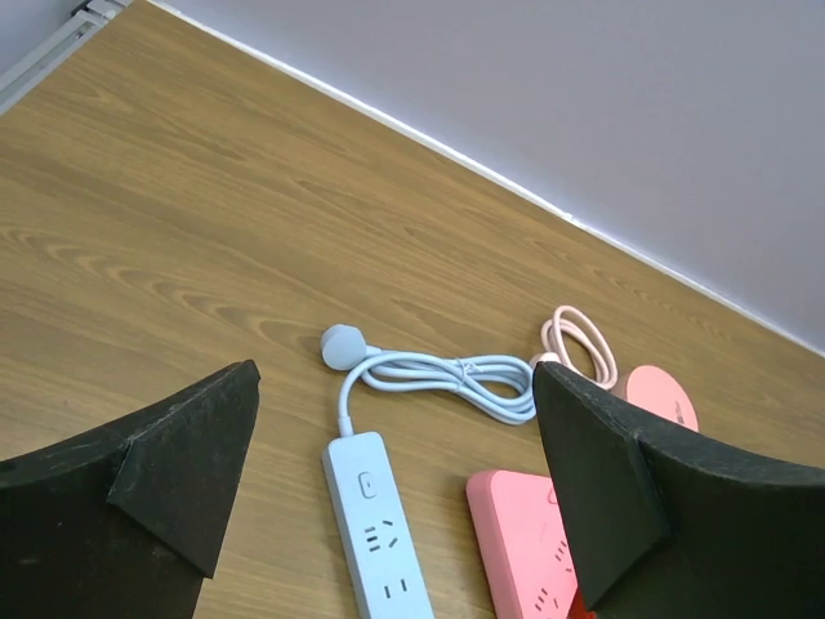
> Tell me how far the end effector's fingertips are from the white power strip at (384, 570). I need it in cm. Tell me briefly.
Close to 24.9 cm.
